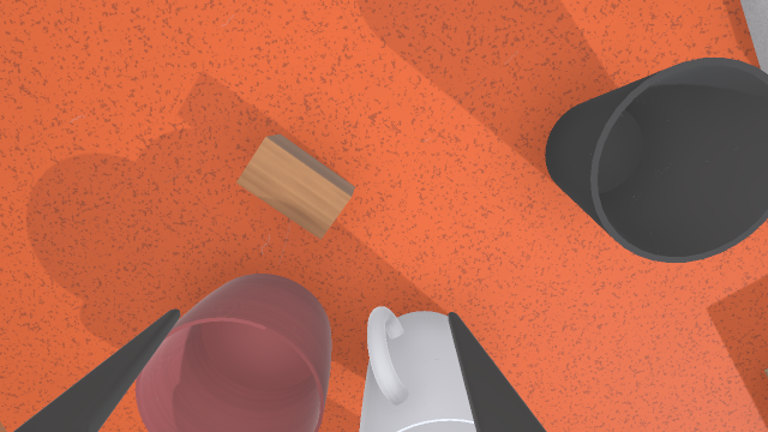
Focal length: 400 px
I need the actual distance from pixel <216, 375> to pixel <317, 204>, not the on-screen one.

16 centimeters

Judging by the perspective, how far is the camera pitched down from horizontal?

76 deg

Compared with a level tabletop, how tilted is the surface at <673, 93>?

80 deg

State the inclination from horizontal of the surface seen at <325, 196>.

0 deg

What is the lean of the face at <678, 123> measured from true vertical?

10 deg

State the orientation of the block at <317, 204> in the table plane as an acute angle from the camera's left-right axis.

36 deg

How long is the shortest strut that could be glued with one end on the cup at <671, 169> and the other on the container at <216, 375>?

16 centimeters

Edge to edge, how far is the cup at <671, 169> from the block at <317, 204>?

12 centimeters

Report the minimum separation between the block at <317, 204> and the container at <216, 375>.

4 centimeters

